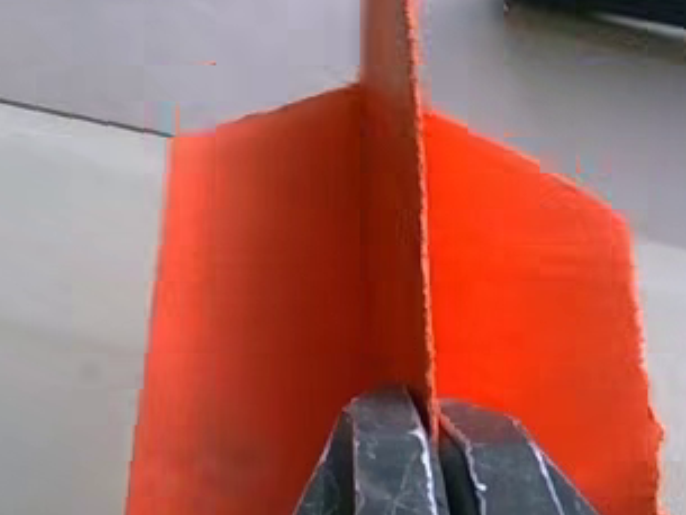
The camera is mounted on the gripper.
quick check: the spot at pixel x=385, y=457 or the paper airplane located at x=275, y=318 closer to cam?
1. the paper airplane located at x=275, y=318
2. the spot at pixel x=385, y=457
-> 2
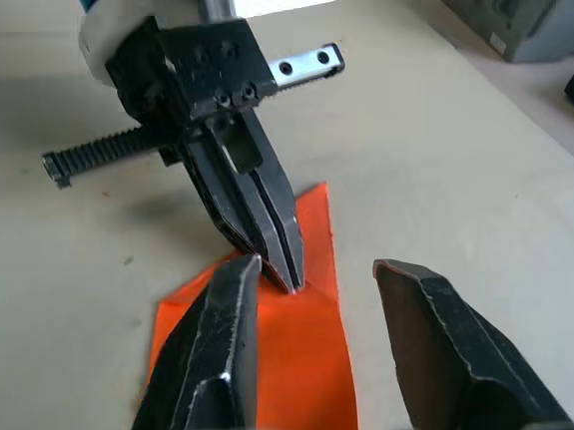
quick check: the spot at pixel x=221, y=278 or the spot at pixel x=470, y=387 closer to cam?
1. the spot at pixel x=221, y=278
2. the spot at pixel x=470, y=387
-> 2
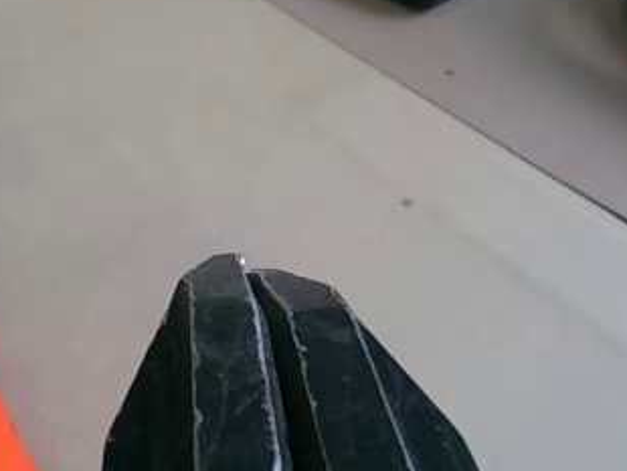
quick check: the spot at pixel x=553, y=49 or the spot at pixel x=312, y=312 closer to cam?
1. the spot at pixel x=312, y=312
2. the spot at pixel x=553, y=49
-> 1
